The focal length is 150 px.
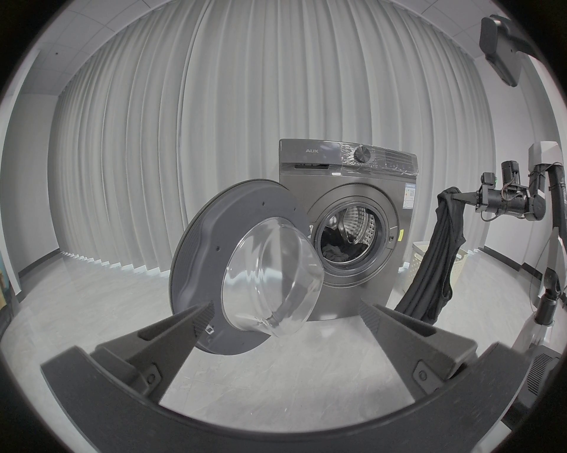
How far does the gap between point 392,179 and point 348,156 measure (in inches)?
8.56

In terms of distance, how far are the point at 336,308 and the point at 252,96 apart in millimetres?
1323

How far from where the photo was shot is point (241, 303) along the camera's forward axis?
266mm

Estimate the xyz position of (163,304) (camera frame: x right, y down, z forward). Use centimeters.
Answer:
(-77.9, 51.5, 77.1)

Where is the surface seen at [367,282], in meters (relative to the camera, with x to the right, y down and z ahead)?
(0.414, 0.278, 0.664)

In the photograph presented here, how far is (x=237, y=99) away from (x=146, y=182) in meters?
0.866

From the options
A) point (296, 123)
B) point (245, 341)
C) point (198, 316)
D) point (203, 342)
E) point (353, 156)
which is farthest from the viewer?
point (296, 123)

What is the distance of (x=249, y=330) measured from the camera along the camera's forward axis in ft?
1.001

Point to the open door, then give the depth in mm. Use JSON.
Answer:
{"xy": [242, 265], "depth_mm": 273}

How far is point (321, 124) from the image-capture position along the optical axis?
91.7 centimetres

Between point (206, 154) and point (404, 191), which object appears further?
point (206, 154)

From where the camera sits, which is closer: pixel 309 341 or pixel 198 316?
pixel 198 316

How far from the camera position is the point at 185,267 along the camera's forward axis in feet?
0.712

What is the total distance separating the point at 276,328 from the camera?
0.266 metres

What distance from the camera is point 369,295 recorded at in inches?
27.19

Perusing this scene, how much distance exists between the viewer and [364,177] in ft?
1.719

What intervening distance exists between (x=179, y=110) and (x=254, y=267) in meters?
1.153

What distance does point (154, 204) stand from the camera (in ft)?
3.039
